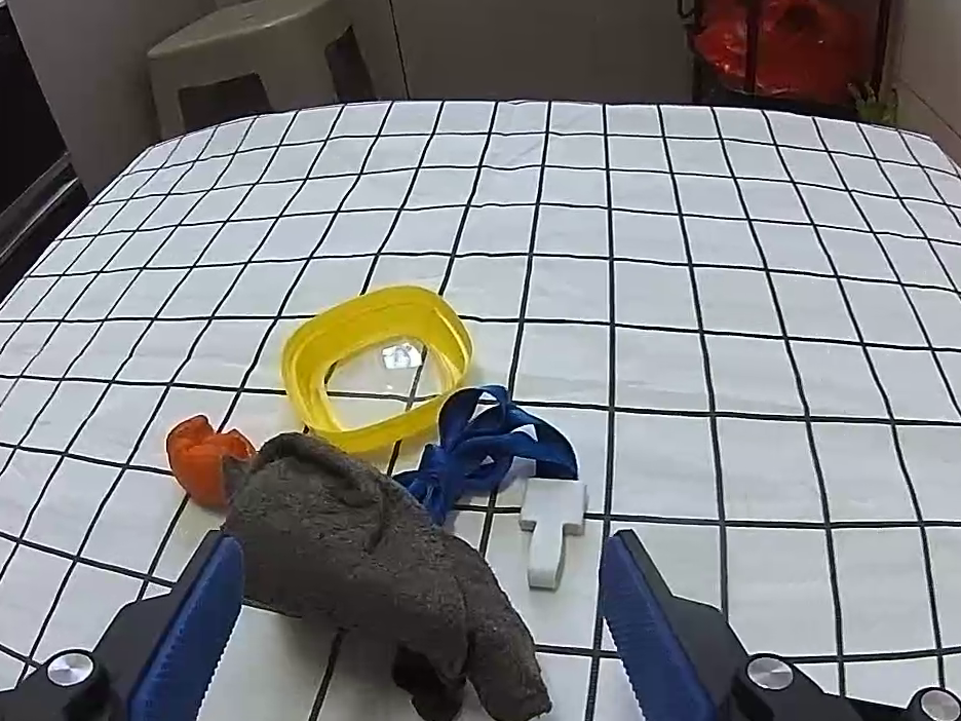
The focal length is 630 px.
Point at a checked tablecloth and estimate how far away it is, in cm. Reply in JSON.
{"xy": [777, 334], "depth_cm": 23.7}
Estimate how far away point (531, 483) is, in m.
0.20
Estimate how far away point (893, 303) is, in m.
0.24
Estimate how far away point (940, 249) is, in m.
0.26
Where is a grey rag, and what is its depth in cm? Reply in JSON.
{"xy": [387, 570], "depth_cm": 13.1}
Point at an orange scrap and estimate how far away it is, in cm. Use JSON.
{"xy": [204, 459], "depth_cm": 21.5}
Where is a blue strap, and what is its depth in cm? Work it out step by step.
Location: (490, 452)
Endpoints: (457, 392), (494, 494)
Span in the image = sqrt((494 - 457)^2 + (494 - 392)^2) = 109 px
True span: about 3.6 cm
Distance from the camera = focal length * true span / span in the image = 630 * 3.6 / 109 = 20.8 cm
